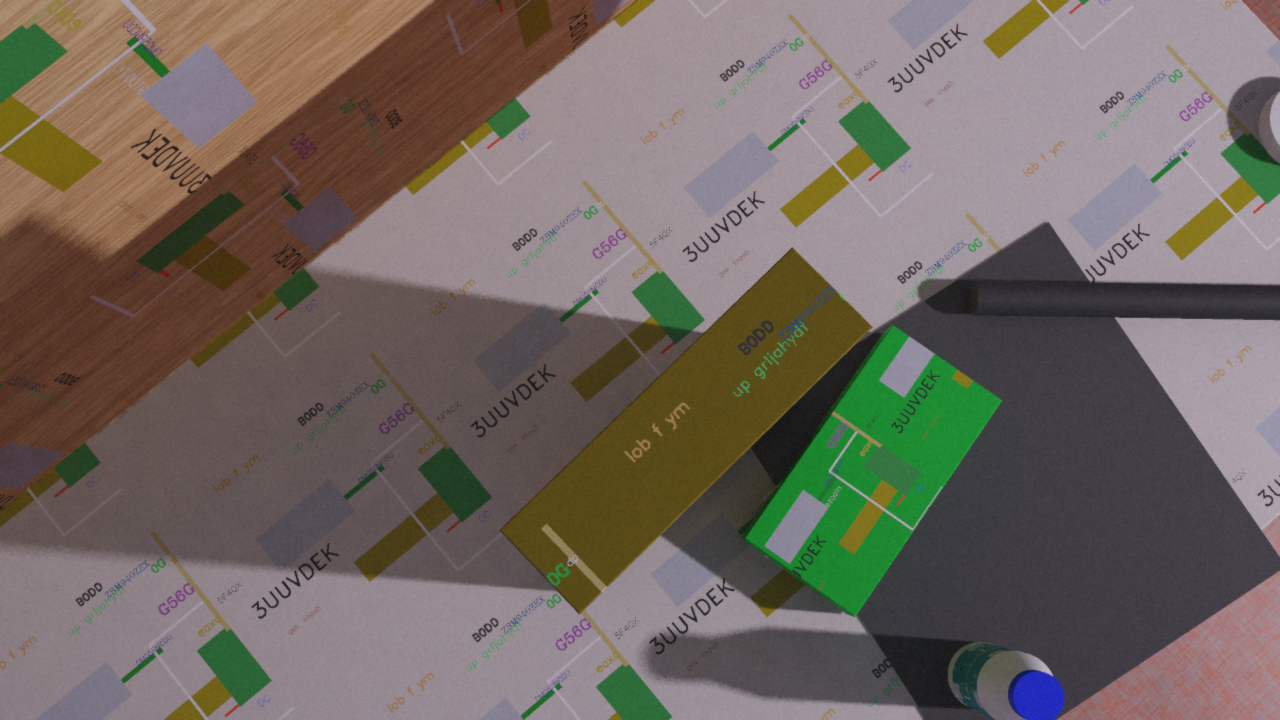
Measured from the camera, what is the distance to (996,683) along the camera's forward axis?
0.86 metres

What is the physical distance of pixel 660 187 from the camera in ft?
3.35

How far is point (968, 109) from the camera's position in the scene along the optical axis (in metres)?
1.03

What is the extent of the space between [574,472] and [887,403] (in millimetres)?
341

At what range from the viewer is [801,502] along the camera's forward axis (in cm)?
94.9

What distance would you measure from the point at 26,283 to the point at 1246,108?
91.9 cm

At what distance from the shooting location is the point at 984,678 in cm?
87.4

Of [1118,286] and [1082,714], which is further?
[1082,714]

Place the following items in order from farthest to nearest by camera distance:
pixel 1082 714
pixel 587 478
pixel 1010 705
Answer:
1. pixel 1082 714
2. pixel 1010 705
3. pixel 587 478

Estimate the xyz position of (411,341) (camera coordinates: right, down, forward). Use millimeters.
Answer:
(-164, -13, 1007)

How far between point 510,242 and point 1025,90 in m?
0.39

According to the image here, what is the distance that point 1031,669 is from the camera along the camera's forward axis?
0.85m

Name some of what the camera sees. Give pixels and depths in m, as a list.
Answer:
- box (871, 470): 0.952 m

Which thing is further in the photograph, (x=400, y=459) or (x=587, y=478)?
(x=400, y=459)

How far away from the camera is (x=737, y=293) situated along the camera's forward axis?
101.1cm

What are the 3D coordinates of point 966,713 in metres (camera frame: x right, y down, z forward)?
(0.225, 0.244, 0.969)

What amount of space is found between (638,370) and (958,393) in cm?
22.4

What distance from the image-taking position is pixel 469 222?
1.02 m
